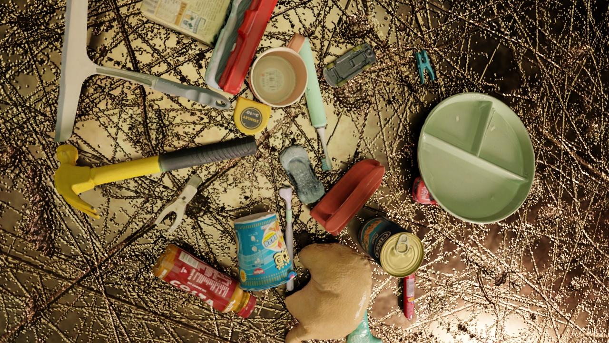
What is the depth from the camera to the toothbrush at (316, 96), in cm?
72.4
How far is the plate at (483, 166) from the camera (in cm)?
75.8
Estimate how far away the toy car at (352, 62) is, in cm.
71.6
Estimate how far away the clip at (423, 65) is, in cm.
75.0
